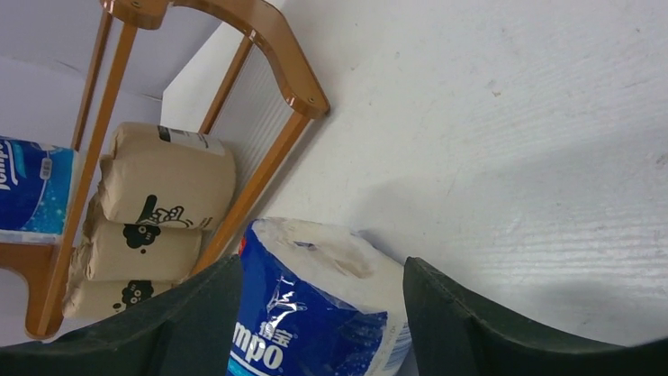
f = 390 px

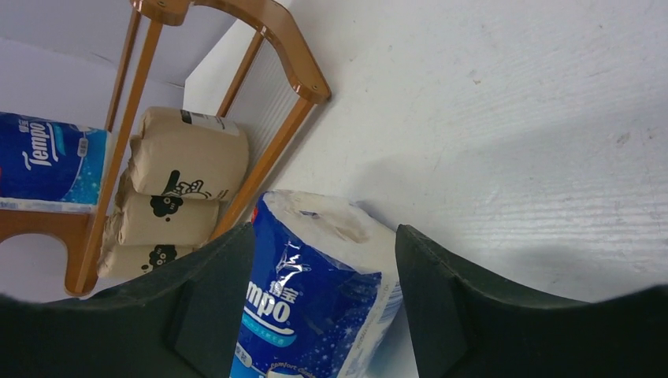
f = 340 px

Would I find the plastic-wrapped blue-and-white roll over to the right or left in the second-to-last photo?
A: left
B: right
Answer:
A
